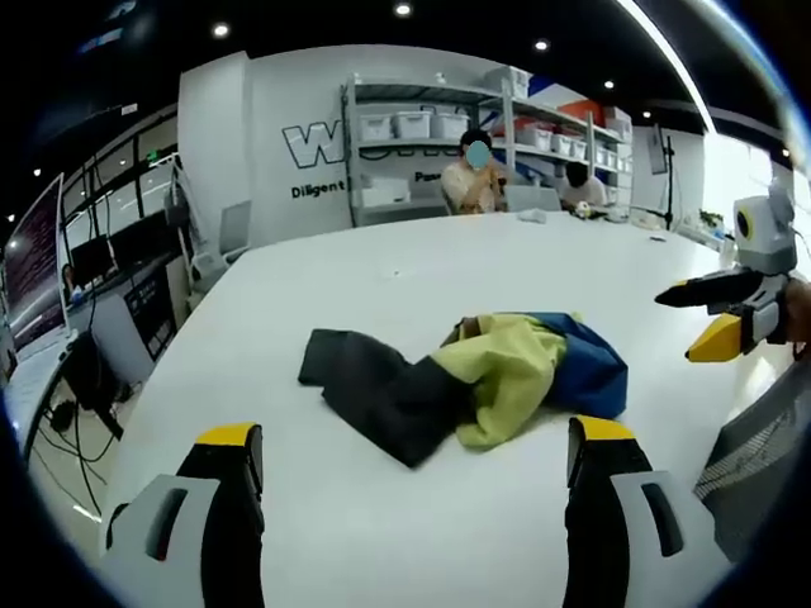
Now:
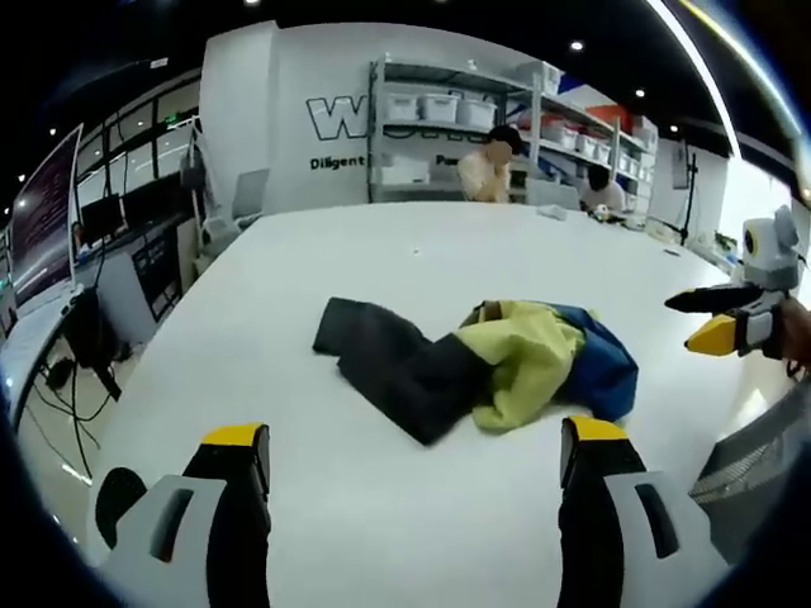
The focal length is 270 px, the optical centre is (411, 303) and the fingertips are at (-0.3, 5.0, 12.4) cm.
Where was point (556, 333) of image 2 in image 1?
[534, 344]
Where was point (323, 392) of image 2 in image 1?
[310, 421]
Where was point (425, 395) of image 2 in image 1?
[404, 421]
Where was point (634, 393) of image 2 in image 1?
[625, 393]
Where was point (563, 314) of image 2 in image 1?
[543, 322]
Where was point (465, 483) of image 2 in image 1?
[452, 502]
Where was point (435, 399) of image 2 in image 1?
[416, 422]
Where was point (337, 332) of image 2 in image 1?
[321, 362]
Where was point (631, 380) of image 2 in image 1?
[621, 380]
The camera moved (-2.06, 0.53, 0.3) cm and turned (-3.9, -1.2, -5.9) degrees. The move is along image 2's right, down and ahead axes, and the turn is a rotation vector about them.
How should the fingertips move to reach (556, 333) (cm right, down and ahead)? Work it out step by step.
Same point in image 1: (534, 344)
Lens distortion: too large to triangulate
Depth ≈ 21.2 cm
Right of the camera ≈ 12.8 cm
Down from the camera ≈ 2.6 cm
Offset = (right, down, depth) − fingertips = (12.8, 2.6, 21.2) − (-0.3, 5.0, 12.4) = (13.1, -2.4, 8.8) cm
If I closed now, would that point be between the fingertips? no
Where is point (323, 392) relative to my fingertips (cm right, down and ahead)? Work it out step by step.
Same point in image 1: (310, 421)
Lens distortion: too large to triangulate
Depth ≈ 23.6 cm
Right of the camera ≈ -8.3 cm
Down from the camera ≈ 8.4 cm
Offset = (right, down, depth) − fingertips = (-8.3, 8.4, 23.6) − (-0.3, 5.0, 12.4) = (-8.0, 3.4, 11.2) cm
If I closed now, would that point be between the fingertips? no
